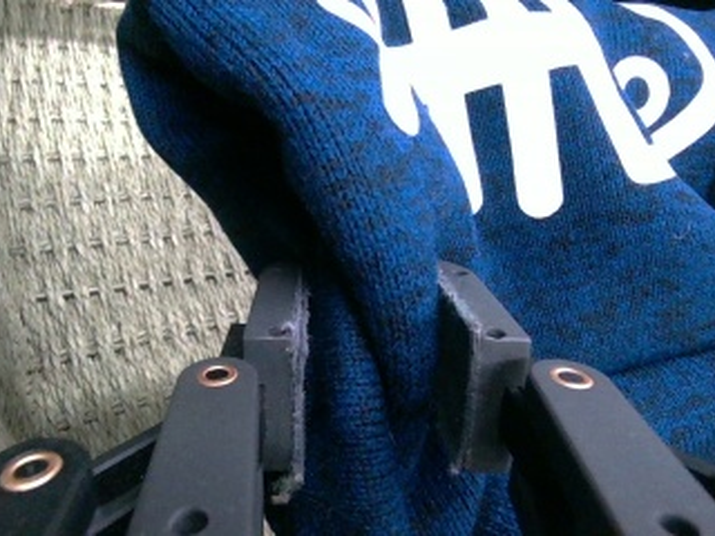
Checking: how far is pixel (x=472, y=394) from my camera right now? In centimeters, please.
about 7.6 centimeters
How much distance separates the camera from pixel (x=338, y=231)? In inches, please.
about 3.2 inches
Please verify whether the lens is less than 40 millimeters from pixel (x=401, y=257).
nope
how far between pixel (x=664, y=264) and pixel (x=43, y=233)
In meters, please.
about 0.239 meters
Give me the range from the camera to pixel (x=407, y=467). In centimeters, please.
about 9.0 centimeters
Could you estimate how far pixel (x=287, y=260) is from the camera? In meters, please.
about 0.102 meters
